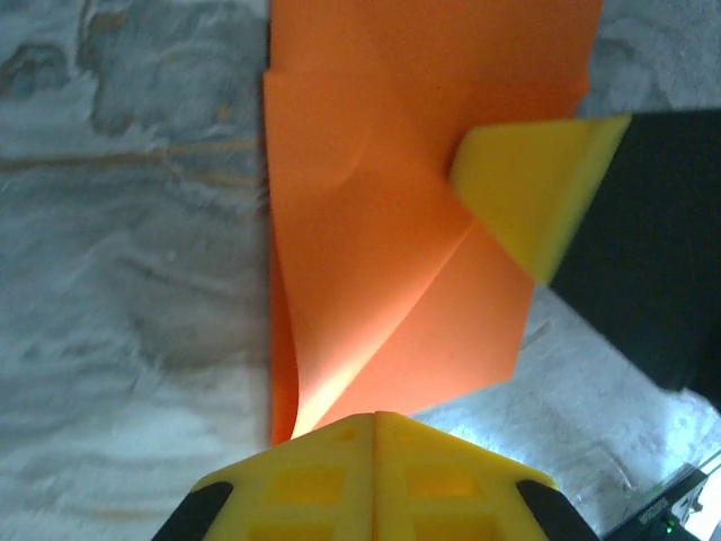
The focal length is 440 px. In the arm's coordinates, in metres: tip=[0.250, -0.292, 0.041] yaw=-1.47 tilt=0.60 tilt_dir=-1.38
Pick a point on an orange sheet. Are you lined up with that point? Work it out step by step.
Orange sheet: pixel (401, 303)
Where the gripper would land, going straight down: (320, 381)
Offset right in the picture ≈ 0.027 m
Offset up in the picture ≈ 0.014 m
Picture right, in the arm's axes = (cos(yaw), sin(yaw)) = (cos(-1.47), sin(-1.47)) = (0.101, -0.995)
Picture up, in the arm's axes = (-sin(yaw), cos(yaw)) = (0.995, 0.101)
Move = offset right × picture right + offset up × picture up = 0.027 × (0.101, -0.995) + 0.014 × (0.995, 0.101) = (0.017, -0.025) m
Target = tip + move = (0.250, -0.292) + (0.017, -0.025) = (0.267, -0.317) m
Length of the move = √(0.017² + (-0.025)²) = 0.030 m
Lined up (within 0.02 m)? 0.030 ≥ 0.02, so no
